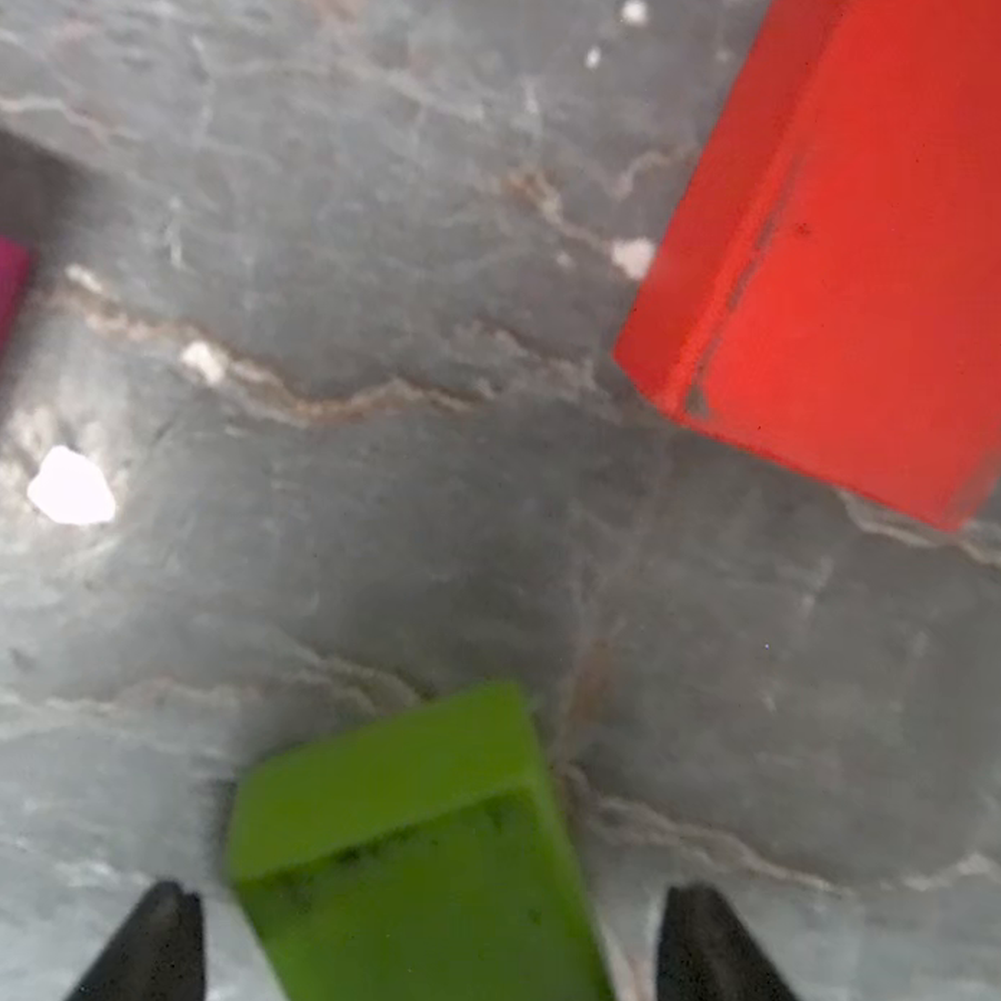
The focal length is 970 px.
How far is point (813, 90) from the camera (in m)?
0.069
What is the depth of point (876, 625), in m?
0.098
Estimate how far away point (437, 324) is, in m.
0.086
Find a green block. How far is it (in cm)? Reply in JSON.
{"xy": [404, 873], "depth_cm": 8.6}
